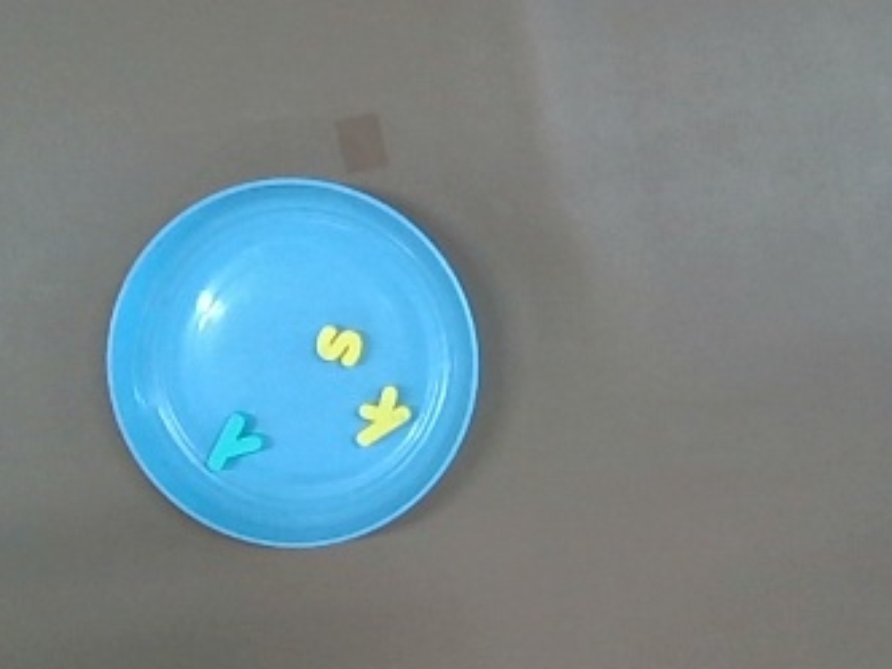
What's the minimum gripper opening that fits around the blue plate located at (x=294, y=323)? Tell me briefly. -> The blue plate located at (x=294, y=323) has a width of 19.6 cm.
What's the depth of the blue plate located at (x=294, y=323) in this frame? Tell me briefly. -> Measured from the camera, the blue plate located at (x=294, y=323) is 57.2 cm away.
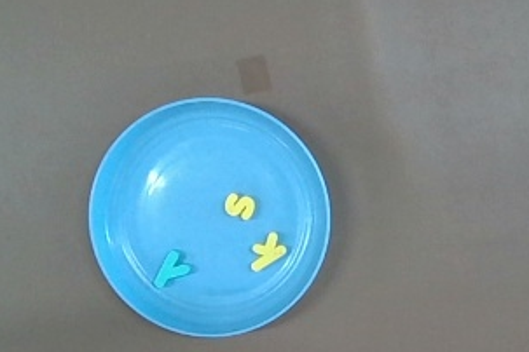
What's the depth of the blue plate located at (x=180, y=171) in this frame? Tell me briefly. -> Measured from the camera, the blue plate located at (x=180, y=171) is 56.9 cm away.
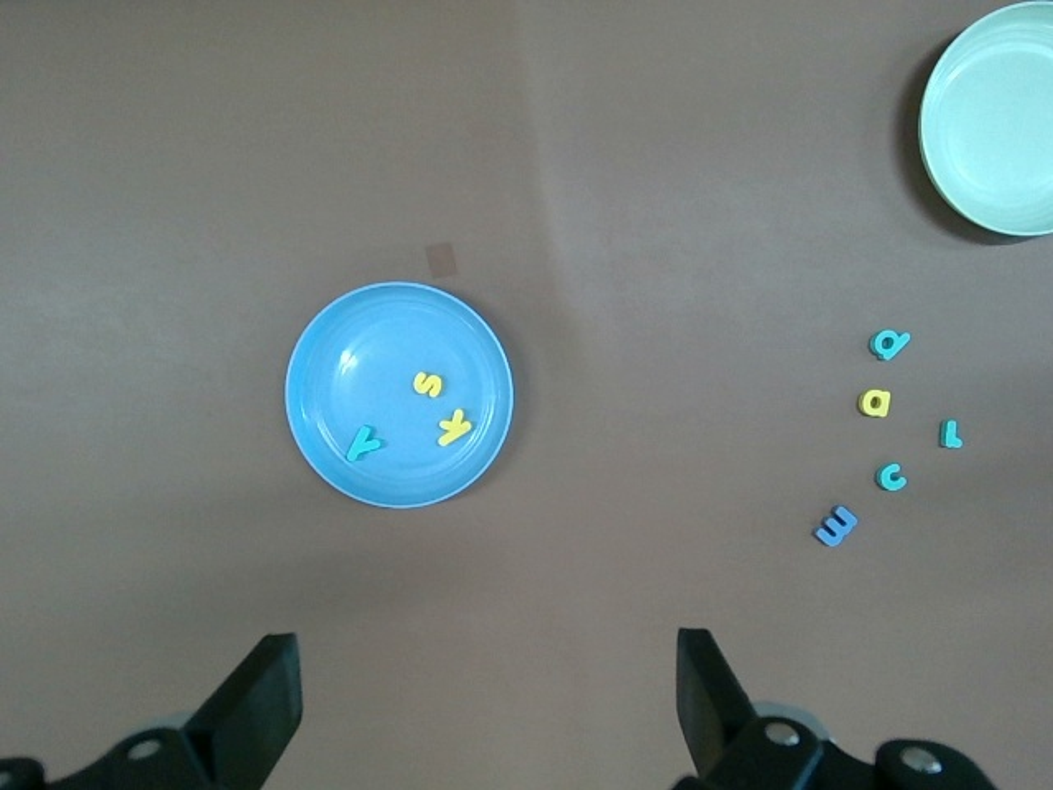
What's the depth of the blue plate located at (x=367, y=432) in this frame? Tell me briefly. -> Measured from the camera, the blue plate located at (x=367, y=432) is 57.2 cm away.
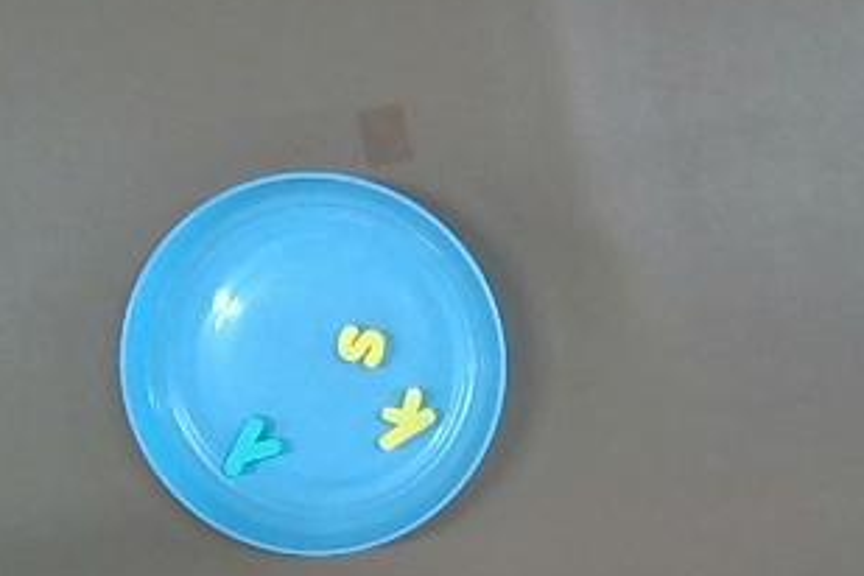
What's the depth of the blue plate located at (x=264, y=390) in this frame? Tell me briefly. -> Measured from the camera, the blue plate located at (x=264, y=390) is 57.6 cm away.
